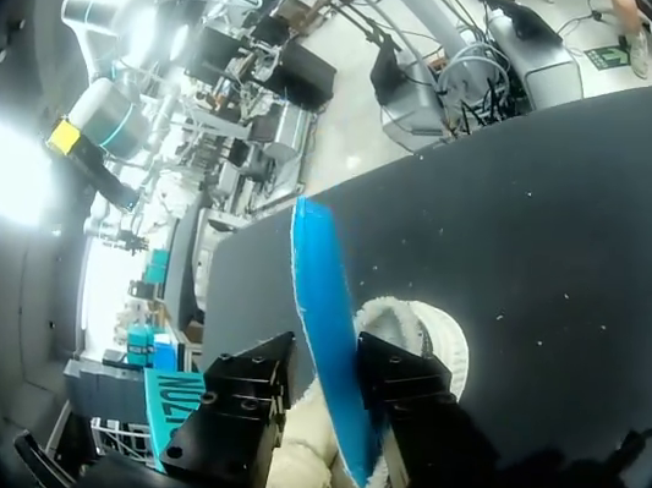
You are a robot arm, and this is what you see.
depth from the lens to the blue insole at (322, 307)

100 millimeters.

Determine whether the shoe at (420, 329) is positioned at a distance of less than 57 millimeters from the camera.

No.

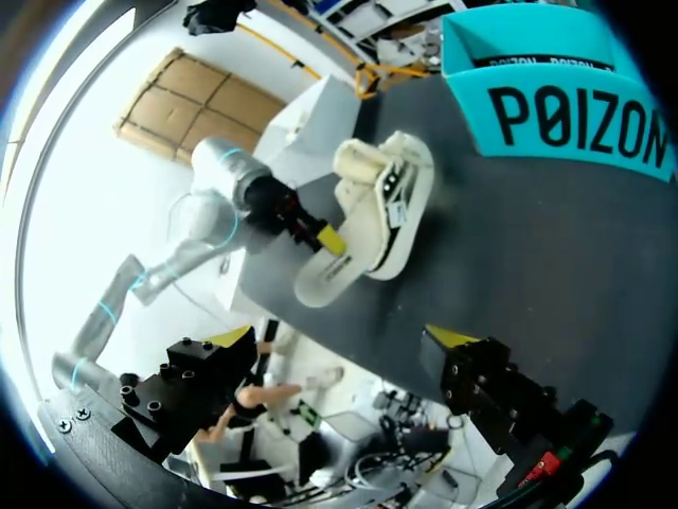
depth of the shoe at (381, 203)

281 millimeters.

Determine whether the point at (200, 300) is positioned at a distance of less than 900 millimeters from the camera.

No.

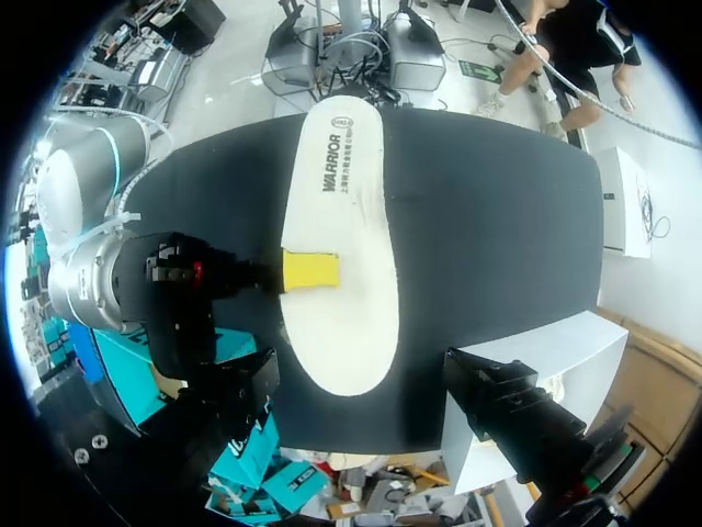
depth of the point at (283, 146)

305 millimeters.

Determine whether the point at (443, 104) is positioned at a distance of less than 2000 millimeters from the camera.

Yes.

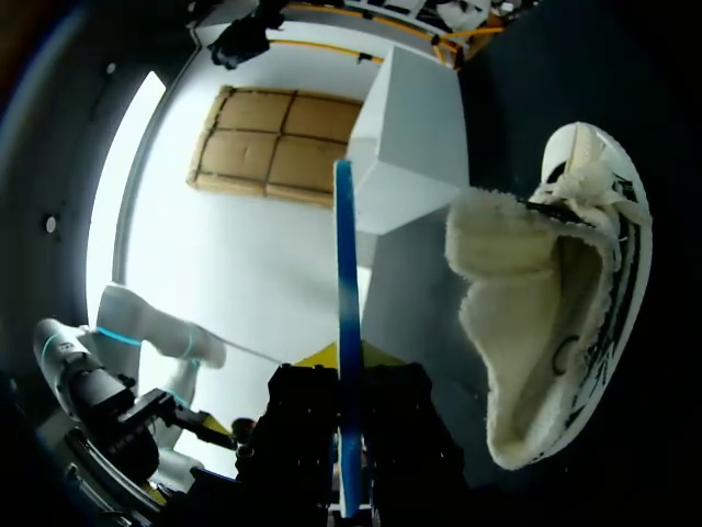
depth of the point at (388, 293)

523 millimeters.

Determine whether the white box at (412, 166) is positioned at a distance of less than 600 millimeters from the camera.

Yes.

